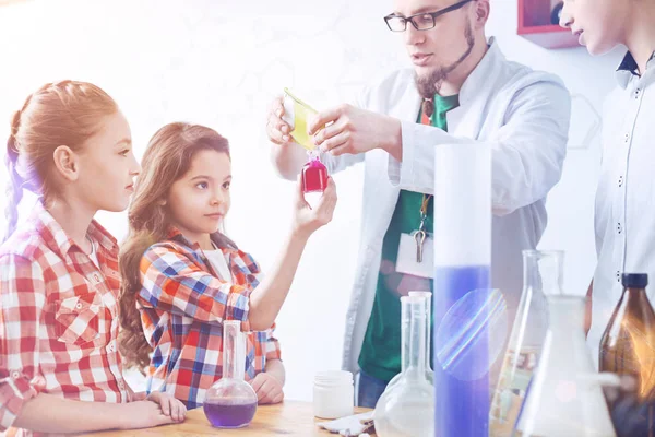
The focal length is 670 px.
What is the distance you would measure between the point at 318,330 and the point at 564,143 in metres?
0.92

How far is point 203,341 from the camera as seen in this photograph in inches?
56.2

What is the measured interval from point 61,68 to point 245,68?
66 centimetres

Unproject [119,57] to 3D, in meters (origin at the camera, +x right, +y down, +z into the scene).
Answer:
(-0.70, -0.54, 2.26)

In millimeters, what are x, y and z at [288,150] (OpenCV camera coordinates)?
(-87, -153, 1515)

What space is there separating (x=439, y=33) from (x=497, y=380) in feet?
3.34

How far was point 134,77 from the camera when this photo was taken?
2.26 meters

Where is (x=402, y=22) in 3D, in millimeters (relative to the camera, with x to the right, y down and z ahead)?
(173, -453, 1561)

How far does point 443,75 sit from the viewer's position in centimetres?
158

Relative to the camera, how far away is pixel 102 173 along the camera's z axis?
1342mm

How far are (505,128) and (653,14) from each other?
0.34 metres

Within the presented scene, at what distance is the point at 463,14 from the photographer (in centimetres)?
156

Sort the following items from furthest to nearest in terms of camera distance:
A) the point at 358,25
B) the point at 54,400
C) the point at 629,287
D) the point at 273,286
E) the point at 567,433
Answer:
the point at 358,25 → the point at 273,286 → the point at 54,400 → the point at 629,287 → the point at 567,433

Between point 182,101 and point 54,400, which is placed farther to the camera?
point 182,101

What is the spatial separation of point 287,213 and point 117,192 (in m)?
0.78

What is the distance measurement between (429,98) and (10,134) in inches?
35.9

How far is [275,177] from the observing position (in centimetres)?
209

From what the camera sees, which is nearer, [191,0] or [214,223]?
[214,223]

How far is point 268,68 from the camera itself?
2.10 meters

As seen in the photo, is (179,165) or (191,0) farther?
(191,0)

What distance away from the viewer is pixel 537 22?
1.67 m

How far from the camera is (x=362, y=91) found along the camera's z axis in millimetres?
1742

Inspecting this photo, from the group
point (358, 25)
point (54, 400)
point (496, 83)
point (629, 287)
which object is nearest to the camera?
point (629, 287)
